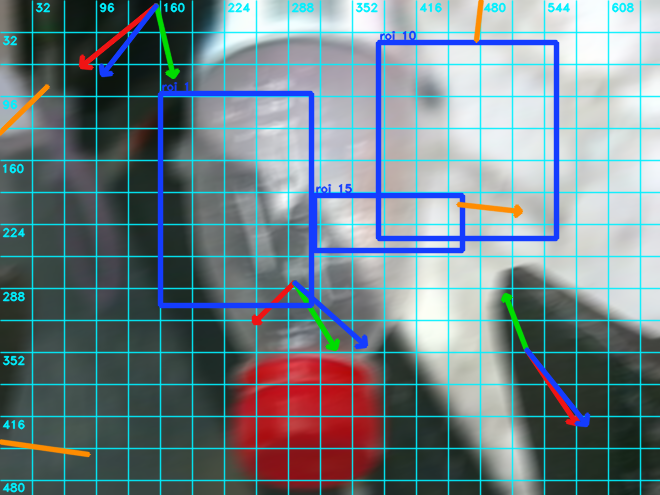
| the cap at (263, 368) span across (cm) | 3.3 |
